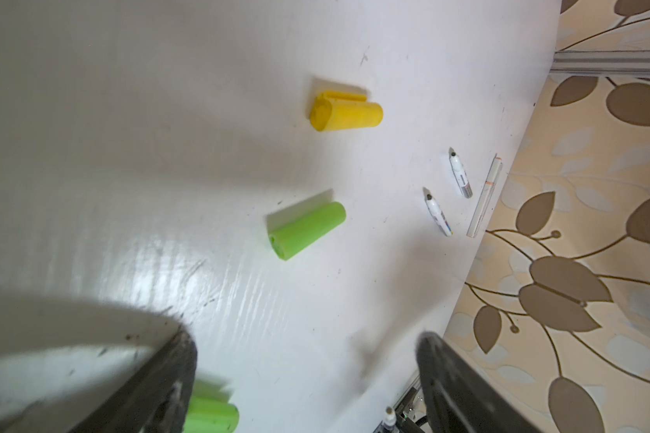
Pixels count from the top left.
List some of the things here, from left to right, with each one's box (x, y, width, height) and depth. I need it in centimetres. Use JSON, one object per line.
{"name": "green marker cap", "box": [269, 202, 77, 58], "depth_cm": 10.9}
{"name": "yellow marker cap", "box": [310, 91, 73, 40], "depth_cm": 9.9}
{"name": "white marker", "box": [423, 188, 30, 49], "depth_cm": 25.1}
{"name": "white marker", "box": [449, 148, 24, 50], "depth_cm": 26.9}
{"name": "thin white pen", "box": [467, 154, 36, 84], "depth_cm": 43.4}

